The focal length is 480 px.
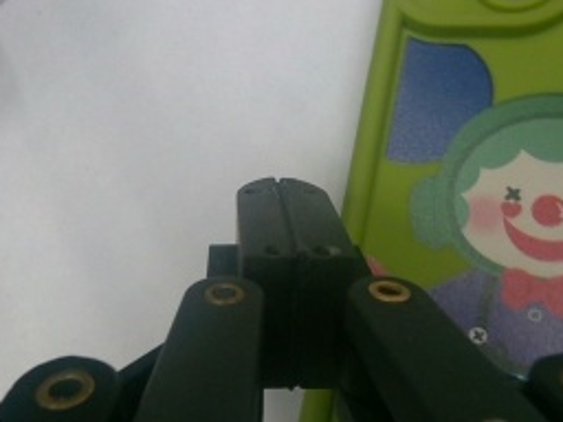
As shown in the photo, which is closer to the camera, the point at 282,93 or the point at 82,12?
the point at 282,93

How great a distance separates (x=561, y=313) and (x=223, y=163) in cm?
8.4

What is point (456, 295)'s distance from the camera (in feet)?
0.323

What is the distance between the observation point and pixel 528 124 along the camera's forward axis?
10.6cm

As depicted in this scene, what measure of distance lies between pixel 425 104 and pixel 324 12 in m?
0.043

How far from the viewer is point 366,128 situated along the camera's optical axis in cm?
11.6

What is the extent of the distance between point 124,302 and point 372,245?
67 millimetres

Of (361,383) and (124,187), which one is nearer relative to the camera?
(361,383)

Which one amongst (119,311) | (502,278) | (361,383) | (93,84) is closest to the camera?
(361,383)

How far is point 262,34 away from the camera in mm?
139

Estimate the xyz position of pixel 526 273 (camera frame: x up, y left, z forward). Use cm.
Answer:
(-1.3, -4.9, 9.8)

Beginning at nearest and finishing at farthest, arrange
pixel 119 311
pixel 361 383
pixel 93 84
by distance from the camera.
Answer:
pixel 361 383 → pixel 119 311 → pixel 93 84

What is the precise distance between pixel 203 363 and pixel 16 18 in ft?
0.569

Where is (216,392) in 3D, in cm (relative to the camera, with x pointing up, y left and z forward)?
(-1.8, 0.6, 4.5)

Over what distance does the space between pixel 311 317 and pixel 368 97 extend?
0.216 ft

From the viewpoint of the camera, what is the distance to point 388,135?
0.376 ft

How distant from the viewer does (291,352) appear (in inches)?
2.75

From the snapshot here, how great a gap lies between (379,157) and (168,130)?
61mm

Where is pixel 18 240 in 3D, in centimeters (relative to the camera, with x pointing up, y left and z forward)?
(-0.9, 8.0, 14.0)

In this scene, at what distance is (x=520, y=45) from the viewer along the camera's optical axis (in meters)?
0.111

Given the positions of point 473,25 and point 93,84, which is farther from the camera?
point 93,84

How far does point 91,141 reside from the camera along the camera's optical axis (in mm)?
144

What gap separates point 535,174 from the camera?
0.339ft
